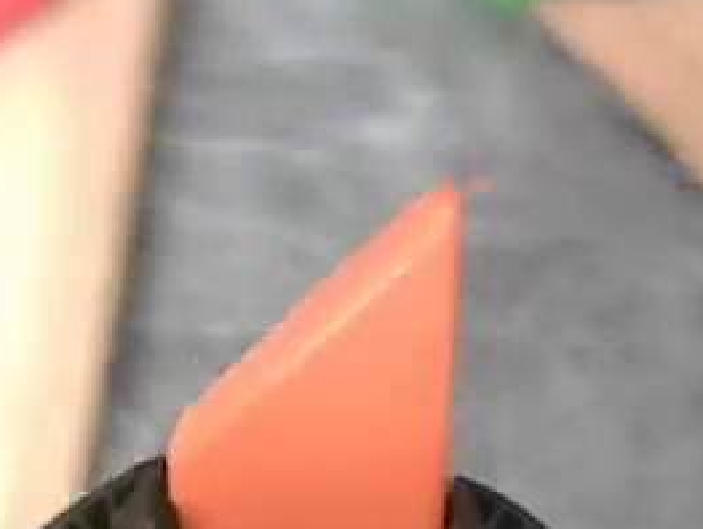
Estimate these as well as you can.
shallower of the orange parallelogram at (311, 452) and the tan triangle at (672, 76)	the orange parallelogram
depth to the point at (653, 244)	8 inches
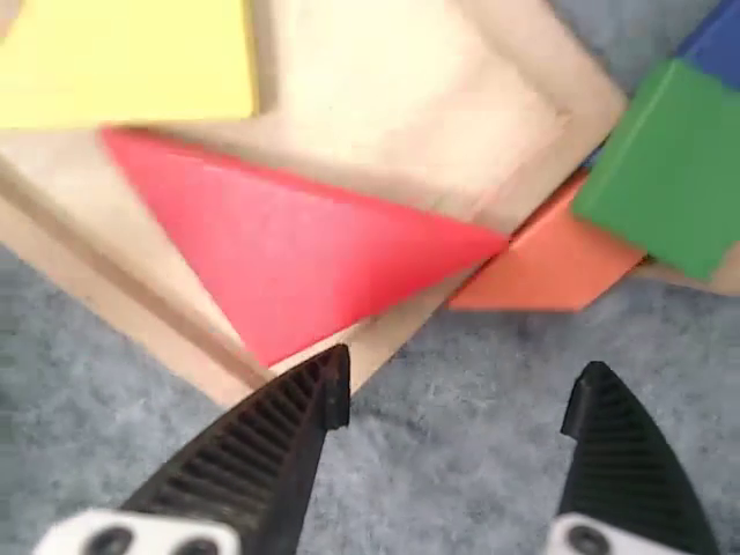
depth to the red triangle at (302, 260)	5 inches
